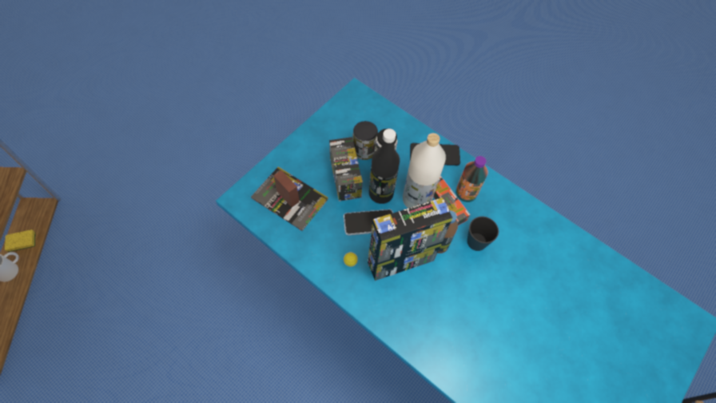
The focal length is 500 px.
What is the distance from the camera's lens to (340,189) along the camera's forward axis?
4.739ft

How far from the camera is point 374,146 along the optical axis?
5.025 feet

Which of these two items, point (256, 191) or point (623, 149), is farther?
point (623, 149)

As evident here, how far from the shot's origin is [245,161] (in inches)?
96.90

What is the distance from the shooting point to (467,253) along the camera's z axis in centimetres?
143.7

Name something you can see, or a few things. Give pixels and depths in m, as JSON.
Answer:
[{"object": "ball", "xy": [350, 259], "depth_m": 1.377}, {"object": "bottle", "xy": [384, 170], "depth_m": 1.340}, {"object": "box", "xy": [345, 169], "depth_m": 1.448}]

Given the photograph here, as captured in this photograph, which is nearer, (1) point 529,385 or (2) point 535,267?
(1) point 529,385

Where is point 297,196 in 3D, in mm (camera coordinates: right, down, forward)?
(-174, -15, 1451)

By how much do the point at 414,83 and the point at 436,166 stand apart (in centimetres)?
154.1

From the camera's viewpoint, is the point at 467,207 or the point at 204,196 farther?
the point at 204,196

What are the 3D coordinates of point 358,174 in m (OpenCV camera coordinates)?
(0.001, -0.077, 1.440)

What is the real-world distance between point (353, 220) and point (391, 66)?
1.547 meters

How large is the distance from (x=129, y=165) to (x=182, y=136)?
286mm

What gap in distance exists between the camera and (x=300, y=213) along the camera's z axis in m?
1.471

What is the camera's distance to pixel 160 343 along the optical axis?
2.038 m

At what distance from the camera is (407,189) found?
142.8 centimetres

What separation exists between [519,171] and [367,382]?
1246 mm

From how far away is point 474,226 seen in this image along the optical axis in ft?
4.688
